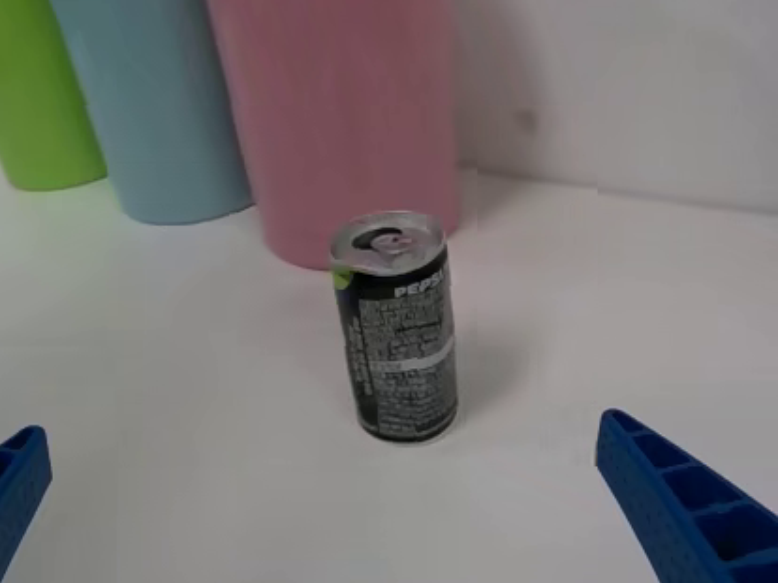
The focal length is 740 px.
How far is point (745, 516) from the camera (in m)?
0.108
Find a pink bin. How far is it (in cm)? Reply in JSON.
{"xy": [342, 64], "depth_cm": 43.0}
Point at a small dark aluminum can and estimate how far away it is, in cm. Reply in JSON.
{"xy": [397, 330], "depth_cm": 32.6}
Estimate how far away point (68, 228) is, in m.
0.622
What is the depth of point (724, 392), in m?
0.359
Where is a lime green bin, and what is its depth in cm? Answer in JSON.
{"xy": [14, 72], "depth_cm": 64.0}
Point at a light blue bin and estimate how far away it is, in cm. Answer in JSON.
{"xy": [153, 61], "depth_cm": 53.1}
